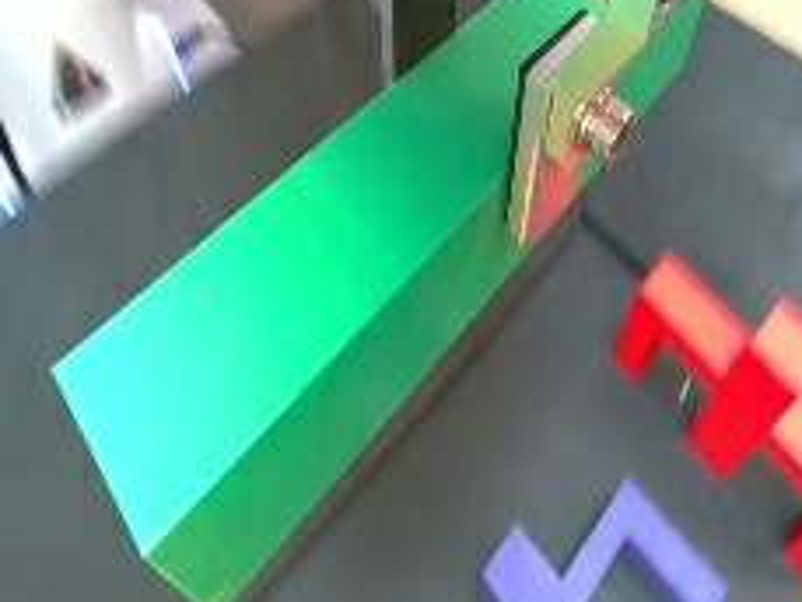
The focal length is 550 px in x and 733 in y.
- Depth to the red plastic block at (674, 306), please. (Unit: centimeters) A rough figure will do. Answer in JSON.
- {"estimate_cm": 34}
